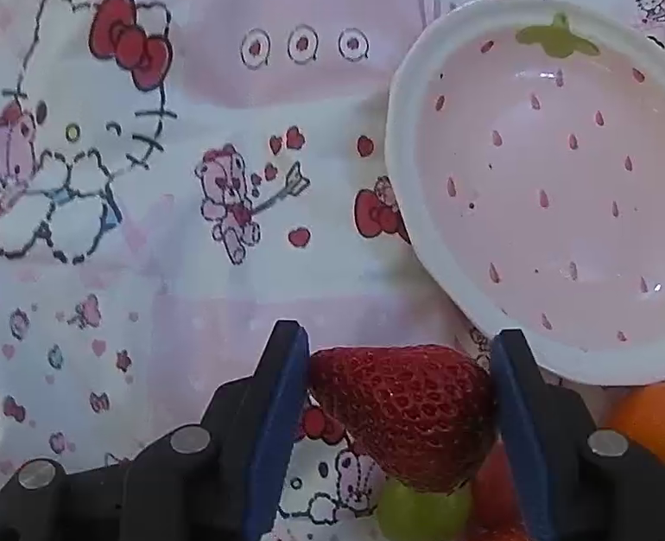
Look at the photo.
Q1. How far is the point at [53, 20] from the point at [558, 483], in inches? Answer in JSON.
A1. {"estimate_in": 10.0}

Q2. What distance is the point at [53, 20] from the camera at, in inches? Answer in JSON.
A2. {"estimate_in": 7.9}

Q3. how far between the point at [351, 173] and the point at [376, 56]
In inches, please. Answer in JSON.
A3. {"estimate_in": 2.3}

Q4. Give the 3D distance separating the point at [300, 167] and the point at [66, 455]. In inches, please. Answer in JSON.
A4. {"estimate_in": 5.8}

